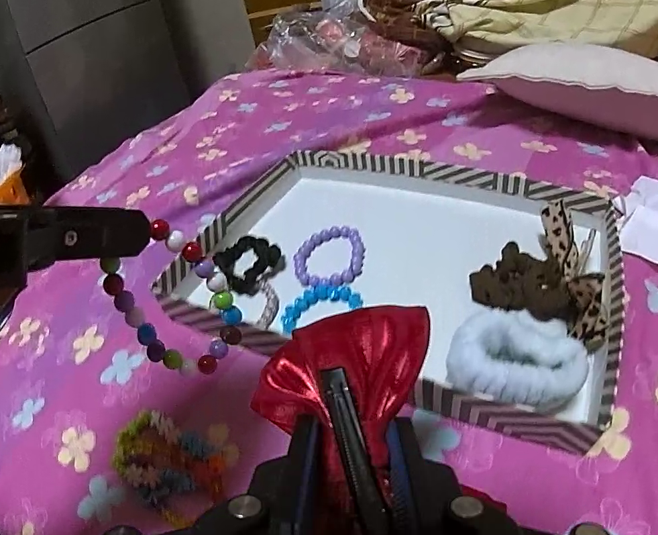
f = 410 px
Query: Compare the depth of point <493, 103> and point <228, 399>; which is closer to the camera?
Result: Point <228, 399>
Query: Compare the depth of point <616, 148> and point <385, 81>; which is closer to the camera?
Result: Point <616, 148>
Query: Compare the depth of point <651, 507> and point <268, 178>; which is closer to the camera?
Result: Point <651, 507>
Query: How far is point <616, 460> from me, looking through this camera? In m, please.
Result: Approximately 0.174 meters
